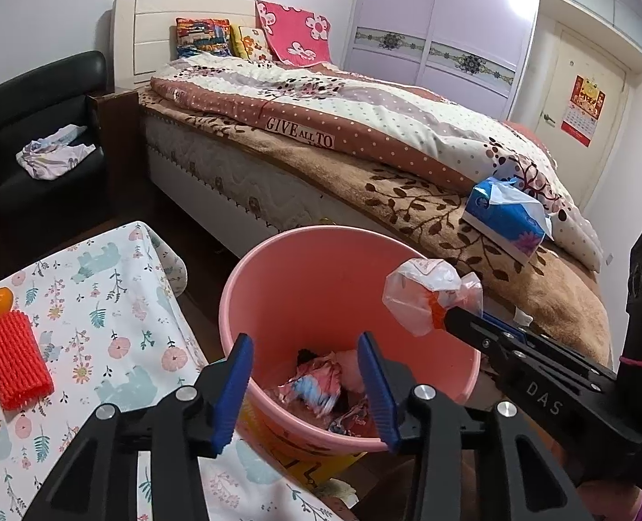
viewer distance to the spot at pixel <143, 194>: 107.1 cm
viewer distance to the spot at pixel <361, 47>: 234.1 cm
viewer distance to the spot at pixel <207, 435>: 6.1 cm
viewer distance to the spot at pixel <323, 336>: 39.0 cm
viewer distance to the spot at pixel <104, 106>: 71.3 cm
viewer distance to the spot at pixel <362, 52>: 237.2 cm
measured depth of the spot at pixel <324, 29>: 191.0 cm
